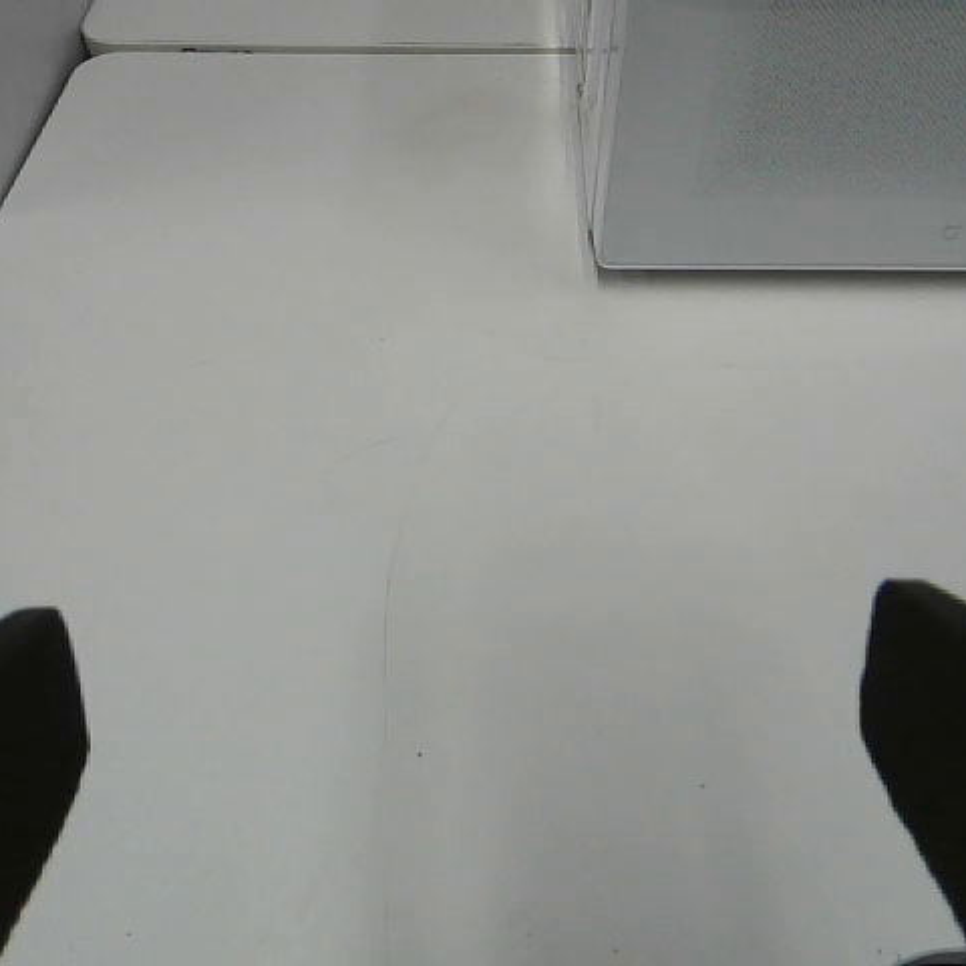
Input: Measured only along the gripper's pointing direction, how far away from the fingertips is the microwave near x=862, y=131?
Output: 371 mm
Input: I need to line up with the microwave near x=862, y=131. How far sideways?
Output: right by 181 mm
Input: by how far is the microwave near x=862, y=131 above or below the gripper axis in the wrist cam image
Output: up by 42 mm
